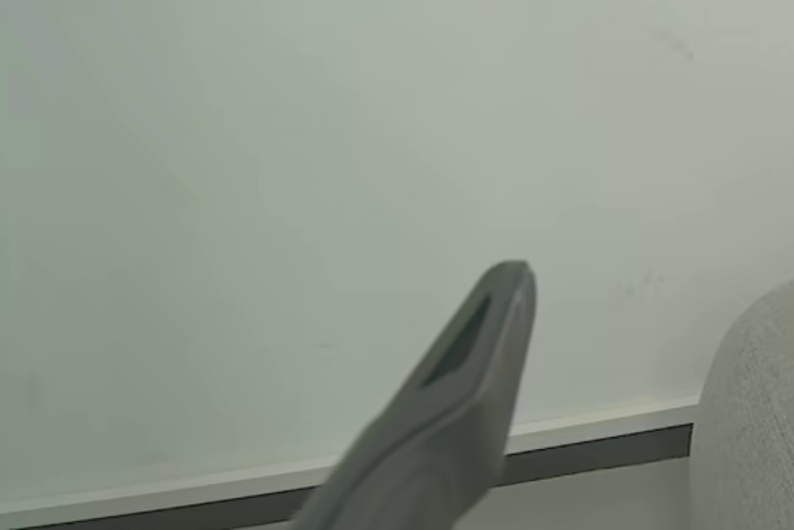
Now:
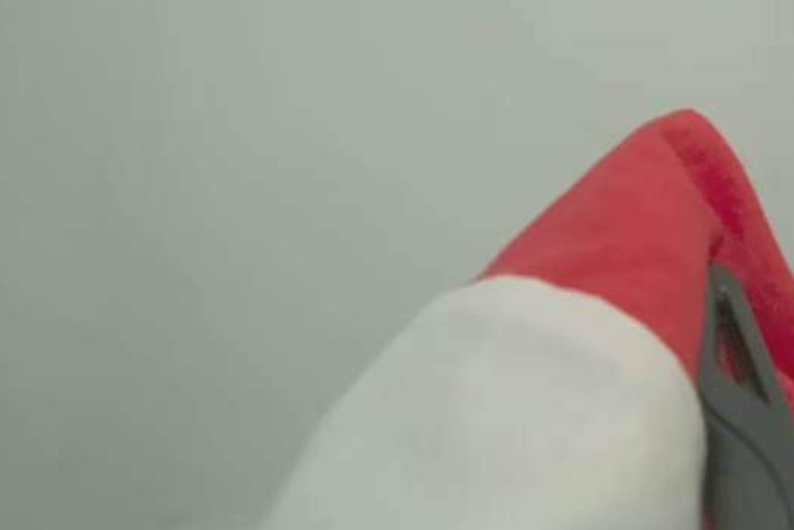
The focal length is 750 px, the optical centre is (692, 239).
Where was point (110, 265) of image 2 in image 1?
[71, 161]
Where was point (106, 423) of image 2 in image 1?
[68, 347]
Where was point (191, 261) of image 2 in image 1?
[168, 164]
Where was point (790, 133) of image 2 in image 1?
out of view
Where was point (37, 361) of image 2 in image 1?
out of view
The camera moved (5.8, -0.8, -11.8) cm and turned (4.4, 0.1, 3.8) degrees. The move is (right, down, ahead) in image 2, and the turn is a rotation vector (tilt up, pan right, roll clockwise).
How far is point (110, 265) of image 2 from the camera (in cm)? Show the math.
In image 1: (71, 161)
Lens distortion: too large to triangulate
Depth by eye ≈ 70.3 cm
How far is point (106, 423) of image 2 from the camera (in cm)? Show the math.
In image 1: (68, 347)
Lens distortion: too large to triangulate
Depth by eye ≈ 75.5 cm
